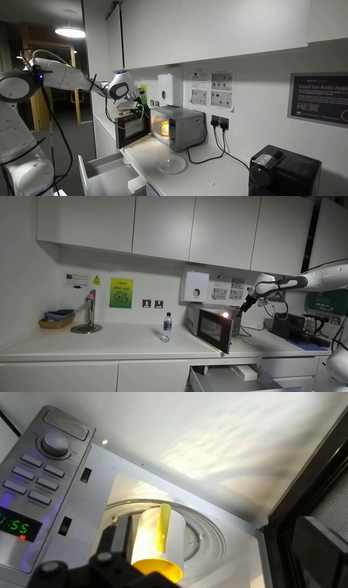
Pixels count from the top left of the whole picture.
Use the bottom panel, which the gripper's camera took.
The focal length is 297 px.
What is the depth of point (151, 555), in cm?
42.4
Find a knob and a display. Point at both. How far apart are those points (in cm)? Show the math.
Knob: at (55, 444), depth ≈ 36.3 cm
Display: at (9, 522), depth ≈ 29.0 cm
Offset across the image ≈ 9.0 cm
Depth offset = 36.3 − 29.0 = 7.3 cm
Total distance = √(offset across the image² + depth offset²) = √(9.0² + 7.3²) = 11.6 cm
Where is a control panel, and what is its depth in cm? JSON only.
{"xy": [19, 502], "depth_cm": 30.6}
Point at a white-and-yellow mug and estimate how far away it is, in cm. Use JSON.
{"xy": [151, 545], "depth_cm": 43.5}
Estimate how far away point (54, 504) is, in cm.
32.6
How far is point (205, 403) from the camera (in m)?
0.40
